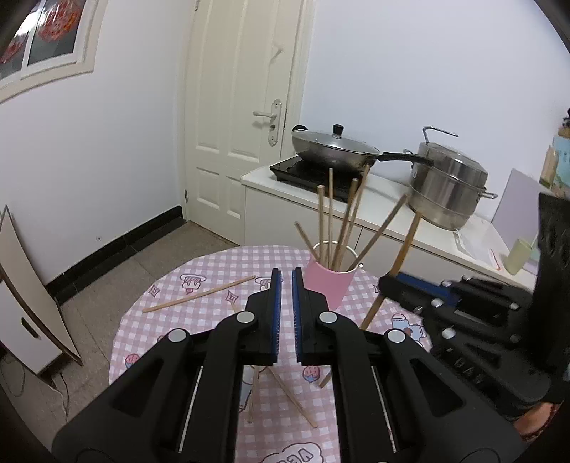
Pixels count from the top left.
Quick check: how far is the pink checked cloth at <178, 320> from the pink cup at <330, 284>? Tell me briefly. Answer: That's roughly 26.4 centimeters.
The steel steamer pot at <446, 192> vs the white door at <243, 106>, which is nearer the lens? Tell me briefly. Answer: the steel steamer pot
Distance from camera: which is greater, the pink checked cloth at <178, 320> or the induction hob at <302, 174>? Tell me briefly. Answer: The induction hob is more distant.
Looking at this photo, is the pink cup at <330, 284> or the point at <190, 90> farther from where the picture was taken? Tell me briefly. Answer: The point at <190, 90> is further.
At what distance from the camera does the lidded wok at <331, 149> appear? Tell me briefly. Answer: Around 63.4 centimeters.
